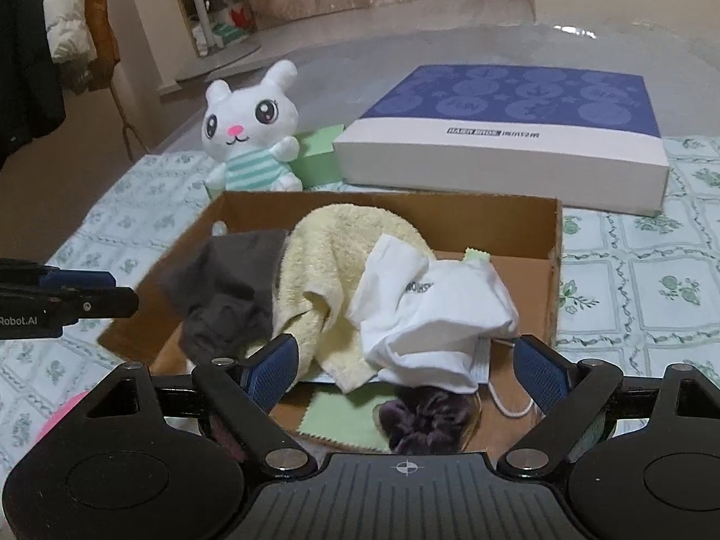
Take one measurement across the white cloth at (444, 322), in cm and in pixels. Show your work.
True span ≈ 9.9 cm
Edge pixels: (352, 299), (499, 337)
Span in the image = √((499 - 352)² + (337 - 299)²) = 152 px
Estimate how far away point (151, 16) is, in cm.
127.1
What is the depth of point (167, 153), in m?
0.70
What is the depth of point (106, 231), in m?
0.52
